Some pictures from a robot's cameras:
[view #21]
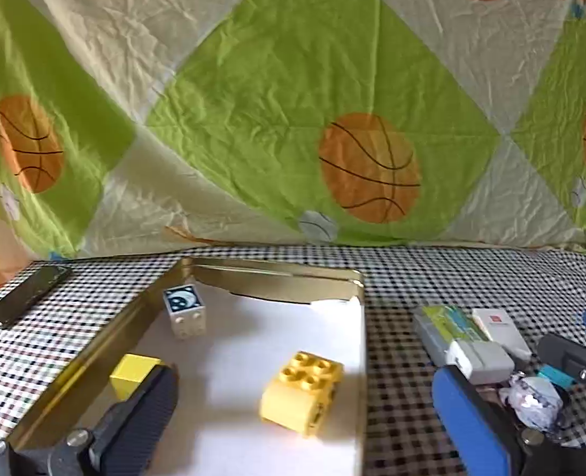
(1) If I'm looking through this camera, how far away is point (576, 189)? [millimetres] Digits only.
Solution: 484
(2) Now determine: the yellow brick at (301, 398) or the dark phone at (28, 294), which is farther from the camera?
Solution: dark phone
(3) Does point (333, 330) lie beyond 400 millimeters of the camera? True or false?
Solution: false
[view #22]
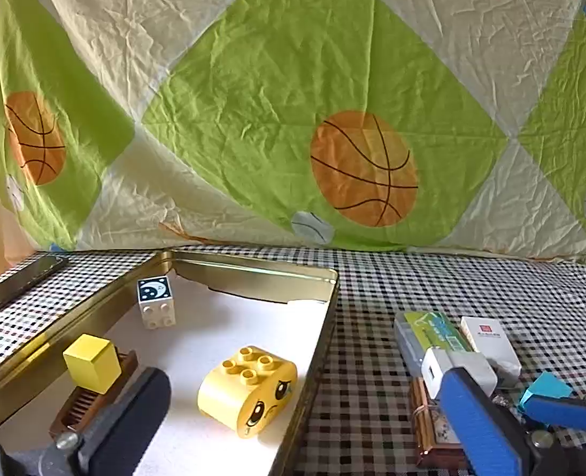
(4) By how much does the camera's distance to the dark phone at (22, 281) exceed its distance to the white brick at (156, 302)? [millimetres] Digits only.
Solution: 85
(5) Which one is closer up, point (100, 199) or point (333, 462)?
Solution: point (333, 462)
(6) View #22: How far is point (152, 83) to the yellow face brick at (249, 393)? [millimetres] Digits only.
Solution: 406
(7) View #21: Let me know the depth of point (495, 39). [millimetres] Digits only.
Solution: 385
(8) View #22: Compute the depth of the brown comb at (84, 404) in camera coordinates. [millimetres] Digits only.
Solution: 163
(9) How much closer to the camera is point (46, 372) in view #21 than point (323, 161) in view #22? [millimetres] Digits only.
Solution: 201
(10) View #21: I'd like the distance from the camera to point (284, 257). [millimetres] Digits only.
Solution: 466
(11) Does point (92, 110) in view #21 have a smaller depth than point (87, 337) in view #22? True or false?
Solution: false
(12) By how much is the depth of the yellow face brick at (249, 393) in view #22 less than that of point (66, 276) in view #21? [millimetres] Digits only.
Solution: 239
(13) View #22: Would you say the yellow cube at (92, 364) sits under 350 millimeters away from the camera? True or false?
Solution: true
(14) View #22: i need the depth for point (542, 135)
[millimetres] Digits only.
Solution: 410
